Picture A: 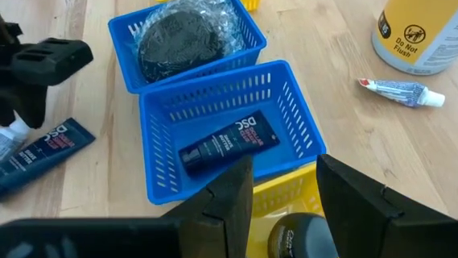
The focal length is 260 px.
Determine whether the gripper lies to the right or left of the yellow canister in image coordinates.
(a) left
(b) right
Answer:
a
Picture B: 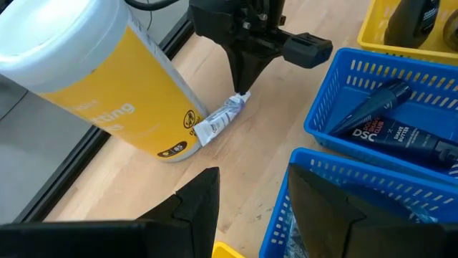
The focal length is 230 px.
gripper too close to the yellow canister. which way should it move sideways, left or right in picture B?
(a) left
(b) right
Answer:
b
